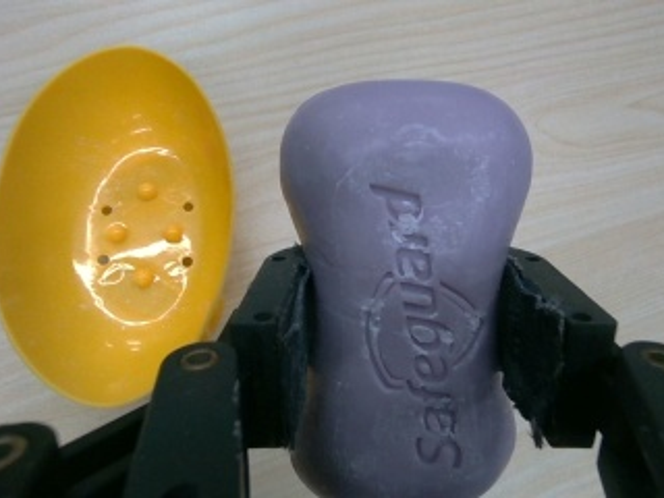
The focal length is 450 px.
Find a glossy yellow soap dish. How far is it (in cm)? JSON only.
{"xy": [113, 202], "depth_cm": 17.8}
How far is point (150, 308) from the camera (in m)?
0.170
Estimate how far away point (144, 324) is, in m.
0.167
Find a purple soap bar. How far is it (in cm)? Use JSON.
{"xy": [405, 150], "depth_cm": 7.7}
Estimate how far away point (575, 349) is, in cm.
7.1
